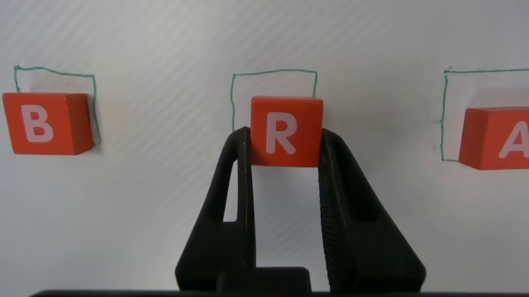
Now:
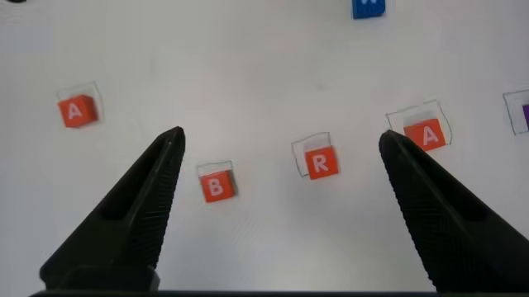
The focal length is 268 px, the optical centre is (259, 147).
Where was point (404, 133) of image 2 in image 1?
[464, 119]
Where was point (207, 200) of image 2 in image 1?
[18, 150]
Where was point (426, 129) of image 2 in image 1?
[520, 126]
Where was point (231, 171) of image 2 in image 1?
[91, 98]
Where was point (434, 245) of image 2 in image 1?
on the gripper
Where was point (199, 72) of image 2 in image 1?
out of view
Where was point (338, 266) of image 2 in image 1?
out of view
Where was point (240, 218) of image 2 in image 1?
[96, 195]
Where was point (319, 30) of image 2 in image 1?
out of view
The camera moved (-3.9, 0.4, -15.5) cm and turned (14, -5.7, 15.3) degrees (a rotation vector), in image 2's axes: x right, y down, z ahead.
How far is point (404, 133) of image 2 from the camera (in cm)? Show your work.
Match in image 1: (464, 119)
Lens distortion: small
With the camera's turn undone = (464, 119) rotated by (-14, 5.7, -15.3) degrees = (497, 124)
Disparity in x = 497 - 404 = 93 px
Pixels from centre = 497 - 259 = 238 px
Depth = (focal length * move right - pixels from centre * move ahead) / disparity = (268 * (-3.9) - 238 * (-15.5)) / 93 = (-1045.2 - (-3689)) / 93 = 2643.8 / 93 = 28.4 cm
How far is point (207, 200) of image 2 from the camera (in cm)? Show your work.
Match in image 1: (18, 150)
Lens distortion: small
With the camera's turn undone = (18, 150) rotated by (-14, 5.7, -15.3) degrees = (67, 273)
Disparity in x = 67 - 207 = -140 px
Pixels from centre = 67 - 259 = -192 px
Depth = (focal length * move right - pixels from centre * move ahead) / disparity = (268 * (-3.9) - (-192) * (-15.5)) / (-140) = (-1045.2 - 2976) / (-140) = -4021.2 / (-140) = 28.7 cm
